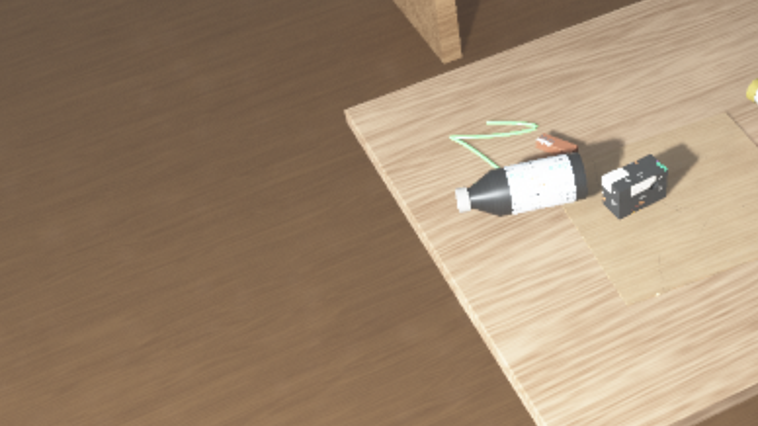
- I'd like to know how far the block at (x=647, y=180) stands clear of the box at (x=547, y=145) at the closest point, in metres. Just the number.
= 0.089
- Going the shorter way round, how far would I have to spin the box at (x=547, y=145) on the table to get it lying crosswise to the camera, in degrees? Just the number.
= 39
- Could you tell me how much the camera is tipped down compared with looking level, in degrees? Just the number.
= 43
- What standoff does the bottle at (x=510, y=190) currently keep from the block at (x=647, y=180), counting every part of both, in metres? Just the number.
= 0.020
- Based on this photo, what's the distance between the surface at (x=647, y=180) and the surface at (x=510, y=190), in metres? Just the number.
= 0.161
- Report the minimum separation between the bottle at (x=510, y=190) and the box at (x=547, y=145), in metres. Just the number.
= 0.036
